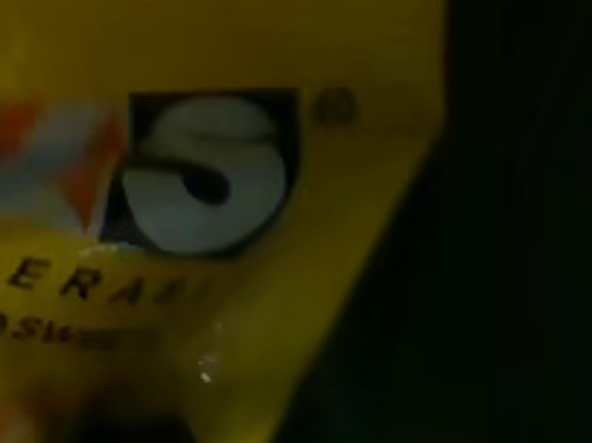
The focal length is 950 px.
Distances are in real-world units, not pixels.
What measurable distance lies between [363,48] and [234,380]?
0.042 meters

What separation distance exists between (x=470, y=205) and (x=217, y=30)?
0.196 ft

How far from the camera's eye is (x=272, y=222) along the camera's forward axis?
4.41 inches

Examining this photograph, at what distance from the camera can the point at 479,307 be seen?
0.511 feet

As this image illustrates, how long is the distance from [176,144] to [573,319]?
82 millimetres

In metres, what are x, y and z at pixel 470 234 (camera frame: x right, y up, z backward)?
(0.026, -0.002, -0.151)

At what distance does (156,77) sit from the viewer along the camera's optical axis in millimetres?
103

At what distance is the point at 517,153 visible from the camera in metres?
0.148

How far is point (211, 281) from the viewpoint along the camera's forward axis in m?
0.112

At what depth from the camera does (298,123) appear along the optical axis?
10.9 cm

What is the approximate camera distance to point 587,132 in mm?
150

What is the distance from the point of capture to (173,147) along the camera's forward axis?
10.5cm

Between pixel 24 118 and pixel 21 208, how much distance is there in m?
0.010

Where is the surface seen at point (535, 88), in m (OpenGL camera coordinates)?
(0.034, 0.020, -0.146)

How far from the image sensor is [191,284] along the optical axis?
0.363 ft

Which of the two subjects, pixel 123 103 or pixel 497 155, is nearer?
pixel 123 103

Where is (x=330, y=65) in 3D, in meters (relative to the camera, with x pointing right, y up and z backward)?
(0.004, 0.018, -0.109)

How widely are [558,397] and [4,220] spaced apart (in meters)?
0.101

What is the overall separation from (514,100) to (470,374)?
0.044m
